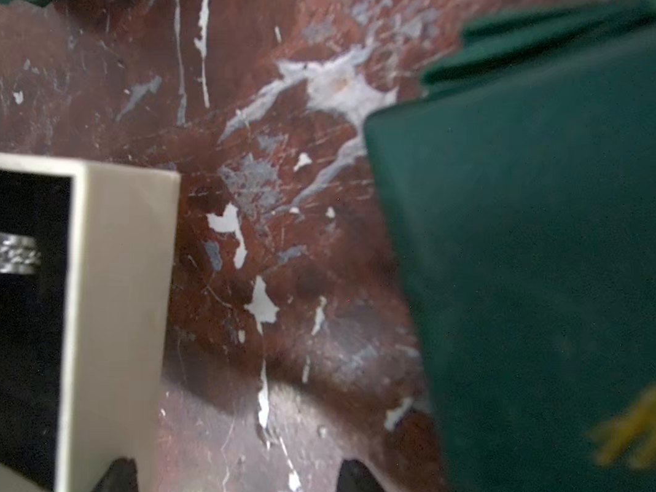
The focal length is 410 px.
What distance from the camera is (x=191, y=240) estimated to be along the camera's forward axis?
0.395ft

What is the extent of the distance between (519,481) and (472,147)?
1.59 inches

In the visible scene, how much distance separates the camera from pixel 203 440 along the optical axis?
12.9 centimetres

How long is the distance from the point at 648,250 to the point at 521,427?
0.079 ft

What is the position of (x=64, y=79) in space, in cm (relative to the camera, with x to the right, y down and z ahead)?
(-9.4, -5.6, 13.1)

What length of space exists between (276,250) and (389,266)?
29 millimetres

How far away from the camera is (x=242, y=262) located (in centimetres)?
11.5

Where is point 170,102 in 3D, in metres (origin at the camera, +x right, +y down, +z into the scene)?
(-0.047, -0.040, 0.116)

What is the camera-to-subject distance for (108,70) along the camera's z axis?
0.404ft

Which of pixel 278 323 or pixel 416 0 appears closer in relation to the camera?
pixel 416 0

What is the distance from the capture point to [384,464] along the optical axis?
108 millimetres

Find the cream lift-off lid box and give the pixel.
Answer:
[117, 316]

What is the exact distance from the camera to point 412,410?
0.342 ft

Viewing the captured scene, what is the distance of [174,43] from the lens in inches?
4.47

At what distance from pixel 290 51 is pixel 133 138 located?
5.8 centimetres

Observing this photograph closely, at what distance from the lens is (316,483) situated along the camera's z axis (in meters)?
0.12

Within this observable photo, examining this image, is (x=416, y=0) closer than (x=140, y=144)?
Yes
